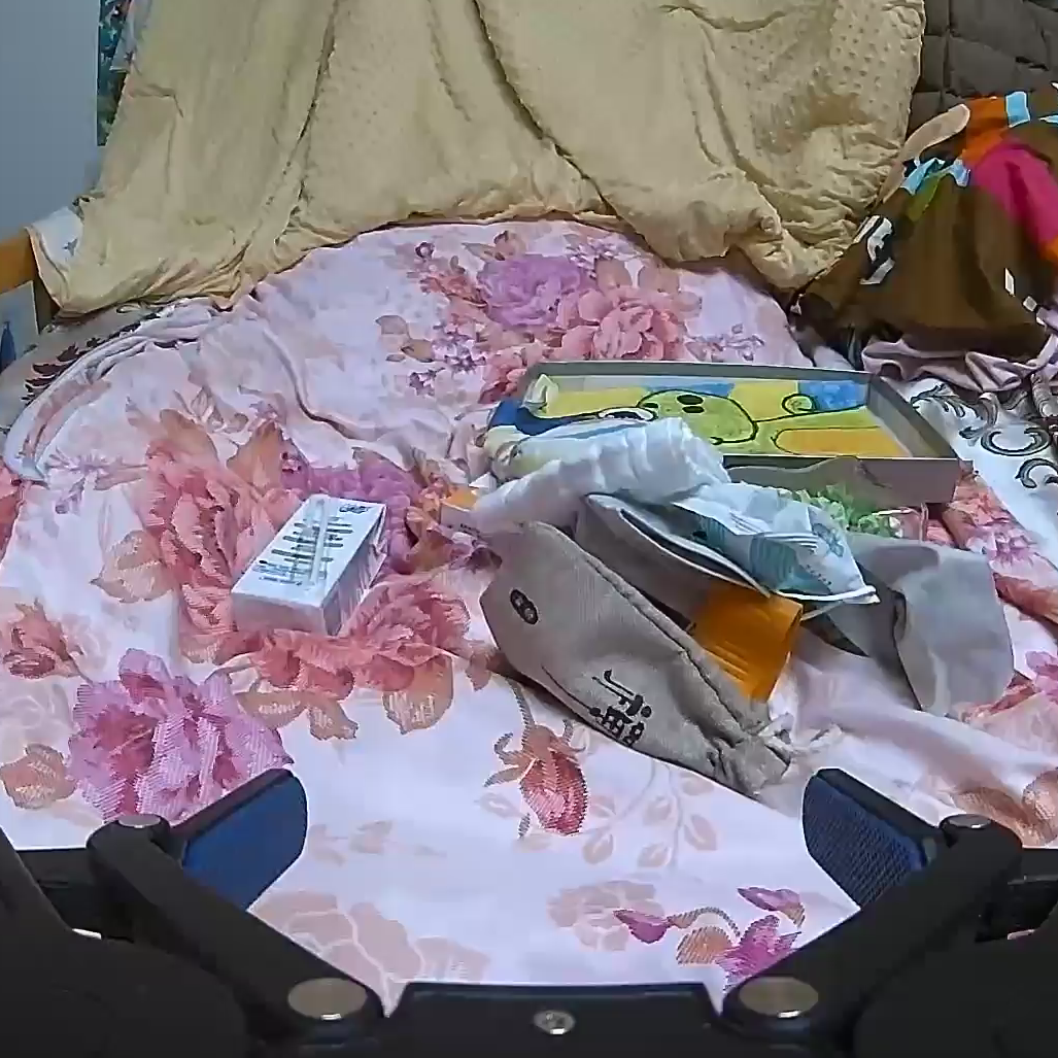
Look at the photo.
**If the arm swaps the places of the grey sock at (949, 618) and the grey pouch, which way does the grey sock at (949, 618) travel in the image, right or left?**
Left.

**Is it wrong to say the grey sock at (949, 618) isn't to the right of the orange cup?**
Yes.

